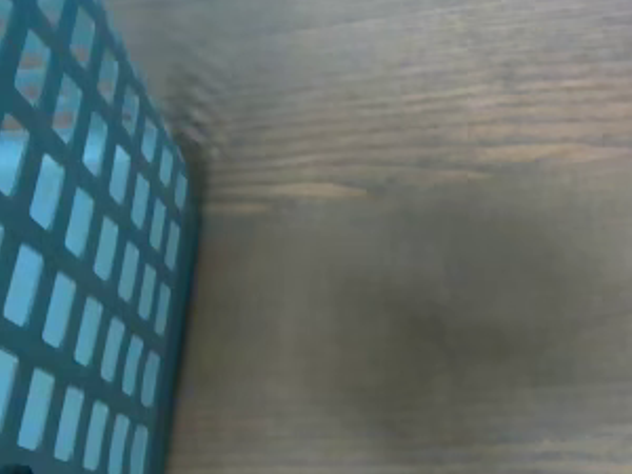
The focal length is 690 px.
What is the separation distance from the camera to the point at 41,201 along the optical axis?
0.837ft

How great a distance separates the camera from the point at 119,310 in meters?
0.306

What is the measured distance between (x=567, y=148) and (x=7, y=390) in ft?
1.036

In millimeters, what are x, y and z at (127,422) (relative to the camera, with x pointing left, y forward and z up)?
(83, 313, -83)

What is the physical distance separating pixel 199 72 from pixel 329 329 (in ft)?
0.719

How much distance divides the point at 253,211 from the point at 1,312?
21.5cm

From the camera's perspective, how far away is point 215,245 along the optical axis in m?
0.427

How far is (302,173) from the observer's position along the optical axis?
435 mm

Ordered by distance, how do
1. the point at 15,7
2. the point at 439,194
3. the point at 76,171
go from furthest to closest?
the point at 439,194, the point at 76,171, the point at 15,7

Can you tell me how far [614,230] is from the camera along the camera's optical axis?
0.365m

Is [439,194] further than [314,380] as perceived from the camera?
Yes

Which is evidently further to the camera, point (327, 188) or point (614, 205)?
point (327, 188)

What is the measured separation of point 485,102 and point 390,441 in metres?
0.217

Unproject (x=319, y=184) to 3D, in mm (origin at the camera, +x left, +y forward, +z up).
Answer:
(-3, 428, 32)

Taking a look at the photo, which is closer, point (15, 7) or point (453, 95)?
point (15, 7)

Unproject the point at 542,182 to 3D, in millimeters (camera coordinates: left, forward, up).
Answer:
(-133, 390, 32)

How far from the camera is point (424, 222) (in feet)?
1.304

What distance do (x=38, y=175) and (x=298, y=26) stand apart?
11.15 inches

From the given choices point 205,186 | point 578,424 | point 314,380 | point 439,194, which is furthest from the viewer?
point 205,186

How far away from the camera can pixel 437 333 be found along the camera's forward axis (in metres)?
0.365

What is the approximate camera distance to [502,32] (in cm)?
44.7

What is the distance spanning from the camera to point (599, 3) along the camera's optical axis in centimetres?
43.9

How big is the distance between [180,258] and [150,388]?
7.7cm
